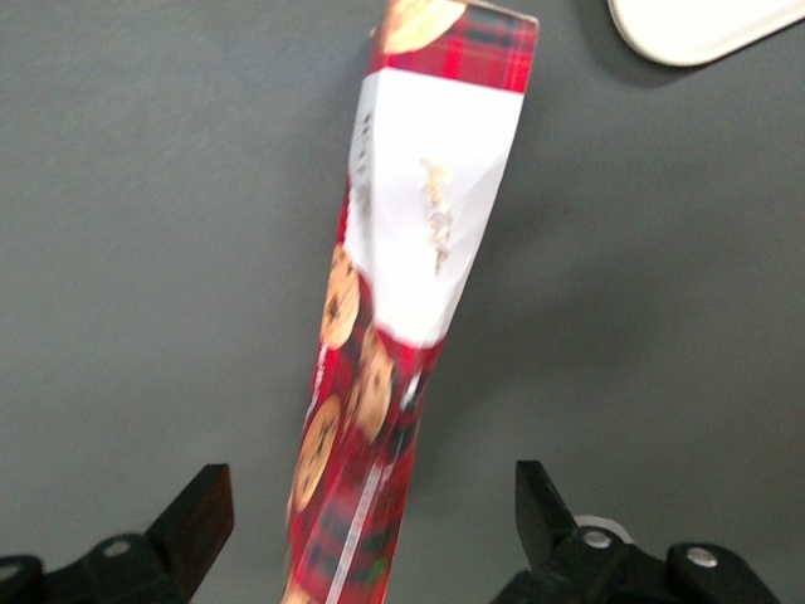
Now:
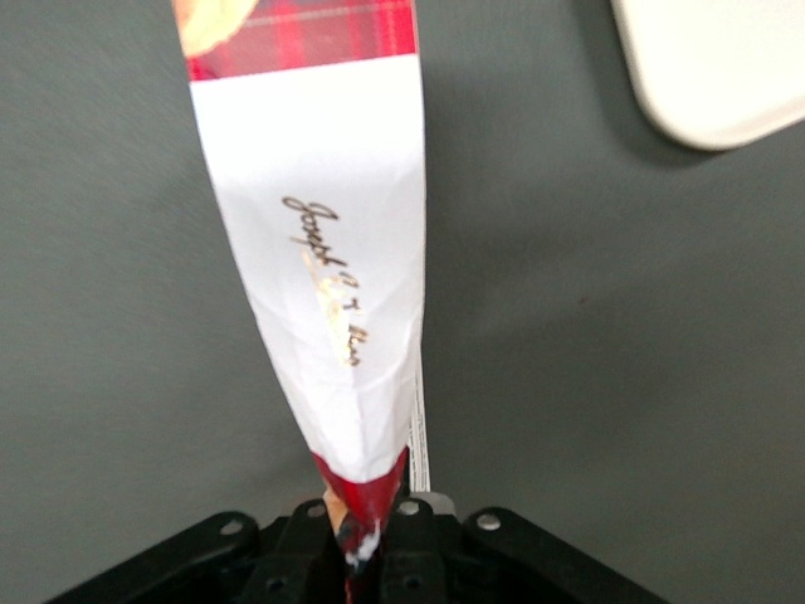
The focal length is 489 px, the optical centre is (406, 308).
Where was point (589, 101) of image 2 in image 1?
[570, 26]
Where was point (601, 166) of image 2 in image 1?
[582, 87]
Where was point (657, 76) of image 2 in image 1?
out of view
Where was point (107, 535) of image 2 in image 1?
[159, 428]
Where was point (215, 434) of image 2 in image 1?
[248, 338]
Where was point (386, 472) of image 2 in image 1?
moved
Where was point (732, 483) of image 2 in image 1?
[703, 379]
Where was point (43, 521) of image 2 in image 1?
[106, 415]
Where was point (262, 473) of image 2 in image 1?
[289, 372]
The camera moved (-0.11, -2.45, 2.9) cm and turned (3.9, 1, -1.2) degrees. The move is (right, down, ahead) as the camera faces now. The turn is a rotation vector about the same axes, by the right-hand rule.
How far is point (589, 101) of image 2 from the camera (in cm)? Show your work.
Same point in image 1: (570, 26)
Lens distortion: small
Without the rotation = (570, 26) rotated by (-3.9, -1, 1.2) degrees = (560, 73)
Parallax in x = 560 - 589 = -29 px
Pixels from centre = 560 - 406 = 154 px
Depth = (focal length * move right - pixels from centre * move ahead) / parallax = (489 * (-0.11) - 154 * 2.9) / (-29) = (-53.79 - 446.6) / (-29) = -500.39 / (-29) = 17.3 cm
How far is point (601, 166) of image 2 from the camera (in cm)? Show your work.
Same point in image 1: (582, 87)
Lens distortion: small
Without the rotation = (582, 87) rotated by (-3.9, -1, 1.2) degrees = (572, 131)
Parallax in y = 131 - 166 = -35 px
Pixels from centre = 131 - 308 = -177 px
Depth = (focal length * move down - pixels from centre * move ahead) / parallax = (489 * (-2.45) - (-177) * 2.9) / (-35) = (-1198.05 - (-513.3)) / (-35) = -684.75 / (-35) = 19.6 cm
